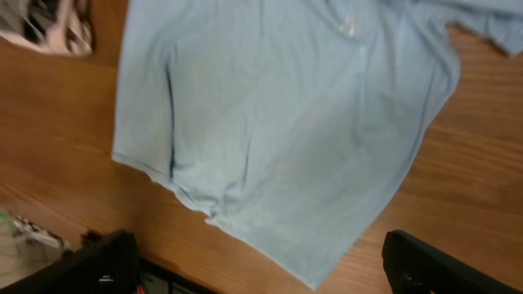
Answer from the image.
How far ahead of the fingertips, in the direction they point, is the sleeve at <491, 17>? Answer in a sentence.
The remaining forward travel before the fingers are even with the sleeve at <491, 17> is 22.3 centimetres.
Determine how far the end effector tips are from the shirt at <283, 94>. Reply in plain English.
Straight-line range from the fingertips to the shirt at <283, 94>: 28.7 centimetres.
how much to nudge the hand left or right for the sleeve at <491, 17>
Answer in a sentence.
Relative to the jaws, the side-to-side position of the sleeve at <491, 17> is 23.1 centimetres right.
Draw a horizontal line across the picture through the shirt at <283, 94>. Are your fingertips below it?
Yes.
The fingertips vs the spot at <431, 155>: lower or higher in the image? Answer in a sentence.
The fingertips are lower in the image.
